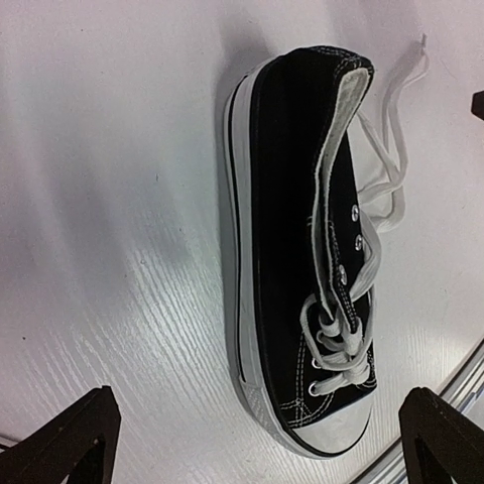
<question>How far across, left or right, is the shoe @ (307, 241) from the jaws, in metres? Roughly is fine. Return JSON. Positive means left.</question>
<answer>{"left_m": -0.02}</answer>
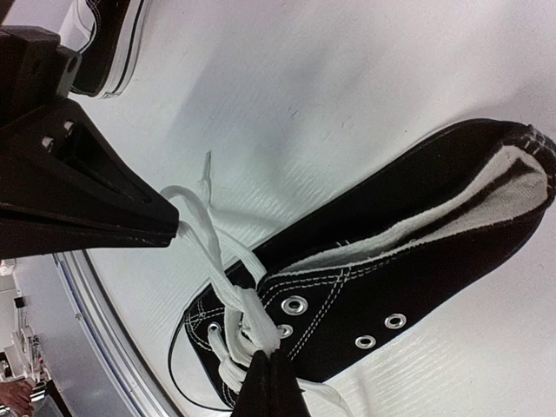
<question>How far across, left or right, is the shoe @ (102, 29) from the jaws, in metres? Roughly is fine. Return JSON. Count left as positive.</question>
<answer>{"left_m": 0.15}</answer>
